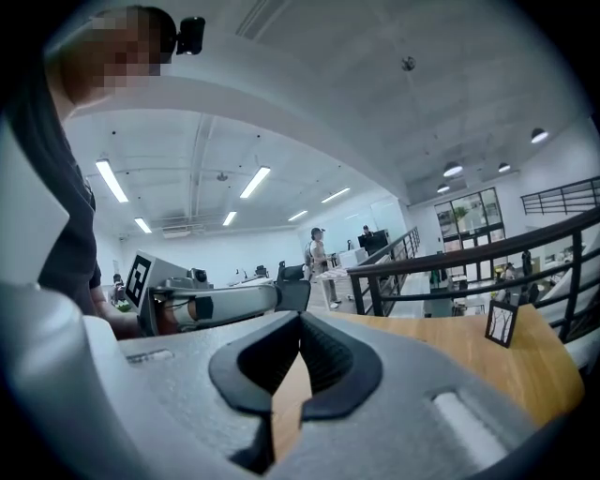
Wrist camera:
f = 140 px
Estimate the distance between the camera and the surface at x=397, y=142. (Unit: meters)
3.03 metres
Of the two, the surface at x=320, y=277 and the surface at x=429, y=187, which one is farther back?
The surface at x=429, y=187
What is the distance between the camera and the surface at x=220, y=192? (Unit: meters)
3.72 metres
